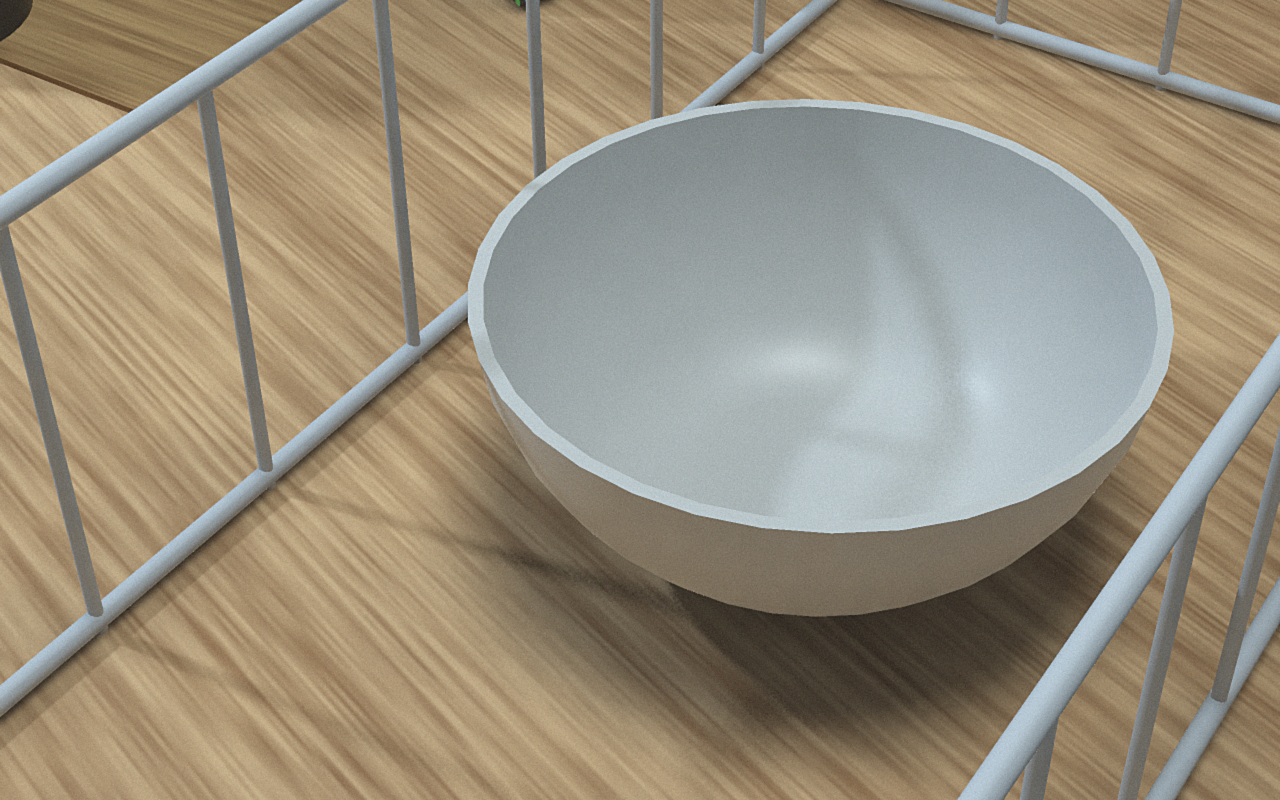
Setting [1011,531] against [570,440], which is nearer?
[1011,531]

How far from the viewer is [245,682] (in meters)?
0.40

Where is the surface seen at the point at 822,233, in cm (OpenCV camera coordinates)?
(4.1, -3.7, 46.6)

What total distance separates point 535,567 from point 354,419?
62 mm

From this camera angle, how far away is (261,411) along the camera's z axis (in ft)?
1.41

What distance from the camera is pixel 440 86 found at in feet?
1.85

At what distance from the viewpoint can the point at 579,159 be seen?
44.0 cm

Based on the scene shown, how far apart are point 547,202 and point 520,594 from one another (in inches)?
3.22

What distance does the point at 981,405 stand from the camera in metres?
0.45

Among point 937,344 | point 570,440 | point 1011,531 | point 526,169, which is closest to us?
point 1011,531

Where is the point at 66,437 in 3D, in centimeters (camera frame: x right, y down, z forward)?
(-12.5, 0.8, 45.6)

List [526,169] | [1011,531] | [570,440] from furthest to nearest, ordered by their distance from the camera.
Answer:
[526,169]
[570,440]
[1011,531]

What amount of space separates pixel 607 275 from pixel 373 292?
0.231 ft

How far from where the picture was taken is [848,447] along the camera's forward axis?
0.45m

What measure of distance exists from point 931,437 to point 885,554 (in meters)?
0.09

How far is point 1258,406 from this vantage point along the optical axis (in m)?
0.31

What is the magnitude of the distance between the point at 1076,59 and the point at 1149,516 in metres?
0.18

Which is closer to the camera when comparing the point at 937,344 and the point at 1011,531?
the point at 1011,531

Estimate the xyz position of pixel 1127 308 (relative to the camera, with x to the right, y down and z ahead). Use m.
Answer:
(0.097, -0.018, 0.417)

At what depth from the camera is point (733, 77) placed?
1.826 ft

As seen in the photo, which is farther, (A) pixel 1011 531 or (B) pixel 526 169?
(B) pixel 526 169

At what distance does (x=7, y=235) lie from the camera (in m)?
0.35

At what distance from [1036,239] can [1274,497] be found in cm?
10.4
